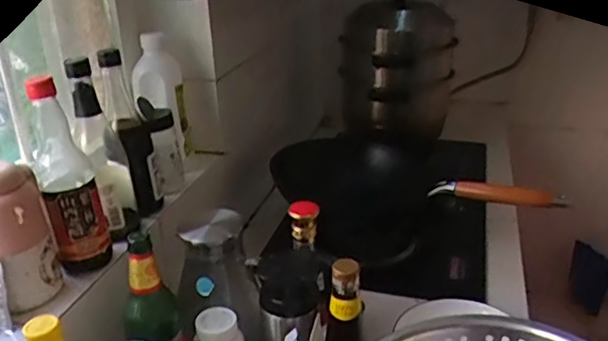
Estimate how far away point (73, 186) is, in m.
0.682
